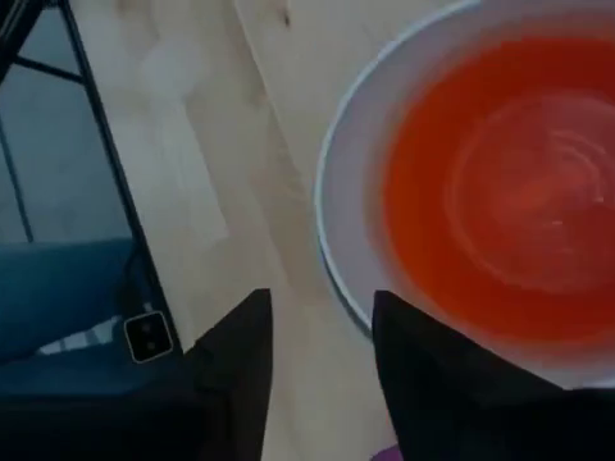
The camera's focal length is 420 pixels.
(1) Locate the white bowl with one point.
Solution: (x=359, y=167)
